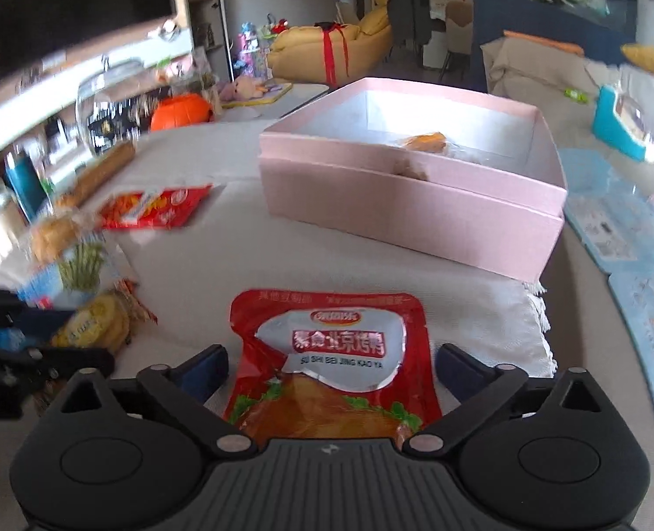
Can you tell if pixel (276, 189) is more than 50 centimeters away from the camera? no
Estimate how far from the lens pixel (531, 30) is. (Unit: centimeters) 106.4
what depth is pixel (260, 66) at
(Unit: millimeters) 2738
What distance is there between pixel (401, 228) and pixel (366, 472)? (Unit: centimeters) 16.5
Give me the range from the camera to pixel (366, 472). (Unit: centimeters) 4.7
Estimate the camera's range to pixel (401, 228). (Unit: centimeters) 19.7
